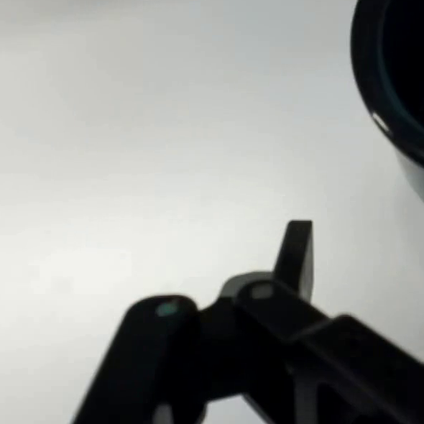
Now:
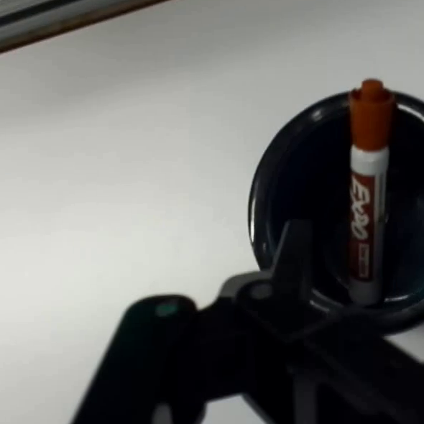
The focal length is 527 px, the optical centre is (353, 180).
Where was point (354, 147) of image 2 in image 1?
out of view
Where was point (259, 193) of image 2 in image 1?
[365, 20]
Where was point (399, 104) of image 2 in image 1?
out of view
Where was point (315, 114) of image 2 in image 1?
out of view
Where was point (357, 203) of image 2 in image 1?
out of view
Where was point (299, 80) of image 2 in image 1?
out of view
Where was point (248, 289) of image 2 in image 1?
on the gripper
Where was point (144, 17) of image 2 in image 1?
out of view
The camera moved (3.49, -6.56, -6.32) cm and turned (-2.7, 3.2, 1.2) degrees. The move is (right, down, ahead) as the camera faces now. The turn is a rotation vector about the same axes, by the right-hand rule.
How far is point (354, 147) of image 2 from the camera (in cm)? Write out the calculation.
Match in image 1: out of view, so can't triangulate
Estimated depth ≈ 23.0 cm
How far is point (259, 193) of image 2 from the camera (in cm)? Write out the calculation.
Match in image 1: (365, 20)
Lens distortion: small
Corrected for the turn = (365, 20) rotated by (2.7, -3.2, -1.2) degrees = (332, -8)
Parallax in y = -8 - 193 = -201 px
Pixels from centre = -8 - 180 = -188 px
Depth = (focal length · move down - pixels from centre · move ahead) / parallax = (527 · (-6.56) - (-188) · (-6.32)) / (-201) = (-3457.12 - 1188.16) / (-201) = -4645.28 / (-201) = 23.1 cm
